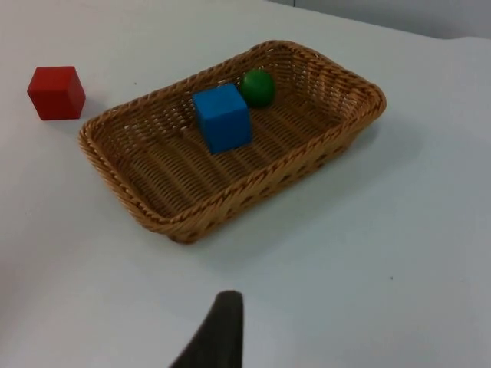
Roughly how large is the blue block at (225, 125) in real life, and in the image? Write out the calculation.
True size ≈ 6.8 cm
Edge pixels: (215, 88), (232, 148)
Size in pixels = √((232 − 215)² + (148 − 88)²) = 62 px
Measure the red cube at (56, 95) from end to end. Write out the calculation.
True size ≈ 6.3 cm
Edge pixels: (55, 66), (57, 118)
Size in pixels = √((57 − 55)² + (118 − 66)²) = 52 px
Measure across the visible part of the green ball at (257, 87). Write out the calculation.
True size ≈ 4.5 cm
Edge pixels: (257, 69), (257, 107)
Size in pixels = 107 − 69 = 38 px
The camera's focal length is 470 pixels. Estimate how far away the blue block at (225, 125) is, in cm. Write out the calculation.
Depth = focal length × true size ÷ size in pixels = 470 × 6.8 ÷ 62 = 51.5 cm
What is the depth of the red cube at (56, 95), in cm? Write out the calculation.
Depth = focal length × true size ÷ size in pixels = 470 × 6.3 ÷ 52 = 56.9 cm
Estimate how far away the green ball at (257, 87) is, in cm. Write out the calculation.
Depth = focal length × true size ÷ size in pixels = 470 × 4.5 ÷ 38 = 55.7 cm
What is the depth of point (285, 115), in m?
0.567
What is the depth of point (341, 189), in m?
0.497
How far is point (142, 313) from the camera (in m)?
0.408
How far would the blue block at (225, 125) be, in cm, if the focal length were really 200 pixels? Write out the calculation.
Depth = focal length × true size ÷ size in pixels = 200 × 6.8 ÷ 62 = 21.9 cm
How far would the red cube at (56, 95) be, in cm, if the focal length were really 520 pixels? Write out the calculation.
Depth = focal length × true size ÷ size in pixels = 520 × 6.3 ÷ 52 = 63.0 cm
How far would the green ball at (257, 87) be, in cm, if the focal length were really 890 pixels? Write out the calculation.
Depth = focal length × true size ÷ size in pixels = 890 × 4.5 ÷ 38 = 105.4 cm
